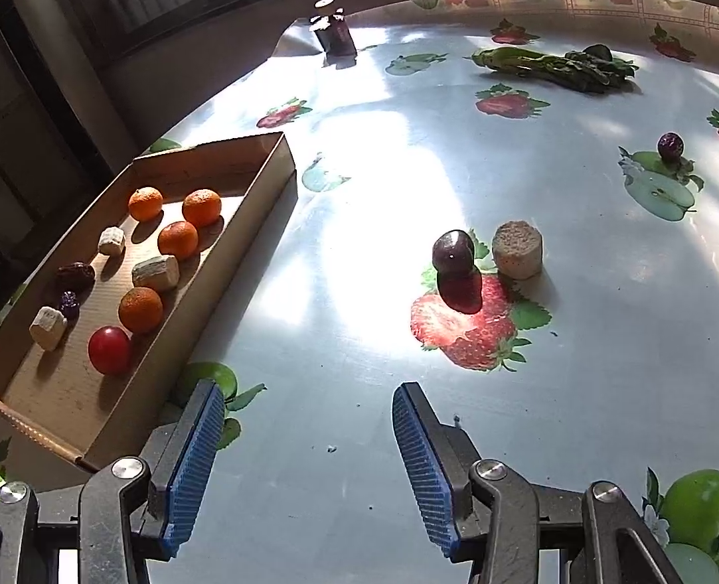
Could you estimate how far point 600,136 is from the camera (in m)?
0.28

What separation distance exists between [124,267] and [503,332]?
301mm

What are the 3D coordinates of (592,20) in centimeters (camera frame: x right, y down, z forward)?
(37.5, -40.3, 44.5)

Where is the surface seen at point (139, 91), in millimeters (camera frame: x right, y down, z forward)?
(-1050, -995, 1609)

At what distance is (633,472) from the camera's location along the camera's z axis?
0.13m

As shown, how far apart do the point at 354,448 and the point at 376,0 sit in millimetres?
1355

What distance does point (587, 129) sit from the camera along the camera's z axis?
29.5cm

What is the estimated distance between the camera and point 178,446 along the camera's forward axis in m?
0.08

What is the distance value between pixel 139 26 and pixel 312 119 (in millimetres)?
1969

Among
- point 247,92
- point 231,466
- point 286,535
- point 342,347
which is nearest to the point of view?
point 286,535

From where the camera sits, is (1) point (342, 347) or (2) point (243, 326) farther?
(2) point (243, 326)

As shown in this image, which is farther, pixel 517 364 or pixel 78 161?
pixel 78 161

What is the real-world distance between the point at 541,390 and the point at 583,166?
0.19 meters

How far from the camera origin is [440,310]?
0.705 feet

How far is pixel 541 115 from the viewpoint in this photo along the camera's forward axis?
0.32 metres

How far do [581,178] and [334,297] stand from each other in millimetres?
196

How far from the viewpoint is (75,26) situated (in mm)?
1314

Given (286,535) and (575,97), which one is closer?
(286,535)

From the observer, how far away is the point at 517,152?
292mm

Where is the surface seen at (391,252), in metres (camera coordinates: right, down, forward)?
(0.020, -0.024, 0.252)

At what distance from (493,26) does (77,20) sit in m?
2.00

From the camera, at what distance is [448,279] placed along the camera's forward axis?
0.23 meters

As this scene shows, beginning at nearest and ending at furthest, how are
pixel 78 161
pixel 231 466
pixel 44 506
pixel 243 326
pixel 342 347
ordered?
pixel 44 506 → pixel 231 466 → pixel 342 347 → pixel 243 326 → pixel 78 161
